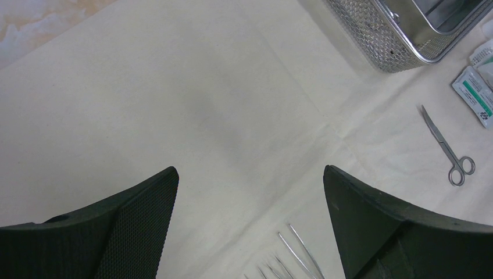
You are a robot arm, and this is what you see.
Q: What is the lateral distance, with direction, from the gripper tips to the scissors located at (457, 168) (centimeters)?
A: 31.0 to the right
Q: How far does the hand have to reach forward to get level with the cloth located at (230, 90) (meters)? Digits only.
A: 0.161
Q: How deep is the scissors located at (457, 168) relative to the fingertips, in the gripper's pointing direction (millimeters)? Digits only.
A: 126
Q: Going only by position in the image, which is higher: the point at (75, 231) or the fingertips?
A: the fingertips
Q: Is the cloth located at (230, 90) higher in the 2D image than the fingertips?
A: yes
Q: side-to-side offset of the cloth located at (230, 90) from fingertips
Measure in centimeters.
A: 2.5 to the left
